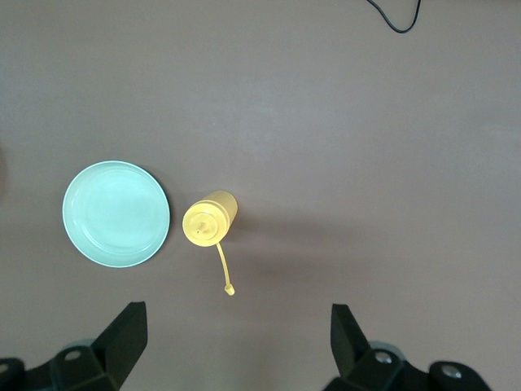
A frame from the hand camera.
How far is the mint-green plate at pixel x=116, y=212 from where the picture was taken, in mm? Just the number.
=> 591
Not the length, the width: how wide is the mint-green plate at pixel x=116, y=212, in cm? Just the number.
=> 19.9
